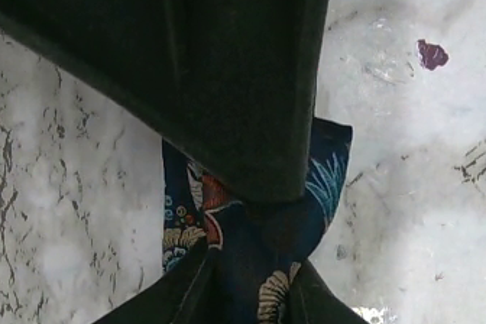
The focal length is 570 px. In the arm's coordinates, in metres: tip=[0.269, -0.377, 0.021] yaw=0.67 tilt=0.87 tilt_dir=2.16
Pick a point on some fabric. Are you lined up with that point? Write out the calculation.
Fabric: pixel (262, 240)
Spot straight below the gripper: (250, 264)
Gap right in the picture ≈ 0.001 m
Gap up in the picture ≈ 0.009 m
Picture right, in the arm's axes = (cos(yaw), sin(yaw)) = (cos(0.67), sin(0.67)) = (0.784, 0.621)
Picture up, in the arm's axes = (-sin(yaw), cos(yaw)) = (-0.621, 0.784)
Move = gap right × picture right + gap up × picture up = 0.001 × (0.784, 0.621) + 0.009 × (-0.621, 0.784) = (-0.005, 0.008) m
Target = tip + move = (0.269, -0.377) + (-0.005, 0.008) = (0.264, -0.369) m
Length of the move = √((-0.005)² + 0.008²) = 0.009 m
Lined up (within 0.02 m)? 0.009 < 0.02, so yes
